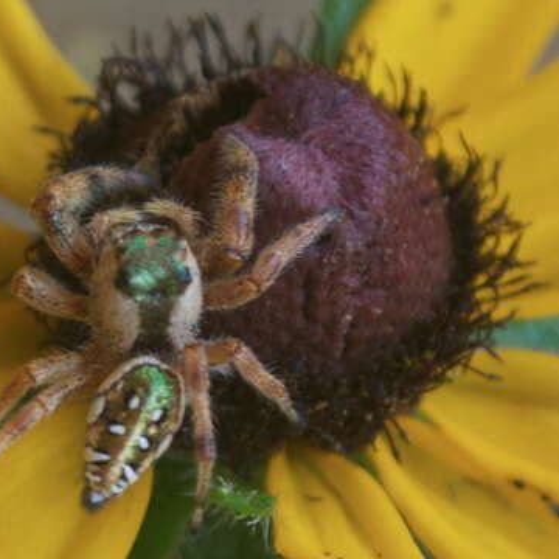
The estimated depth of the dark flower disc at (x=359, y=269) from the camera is 2.4 inches.
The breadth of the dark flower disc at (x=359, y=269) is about 0.6 inches.
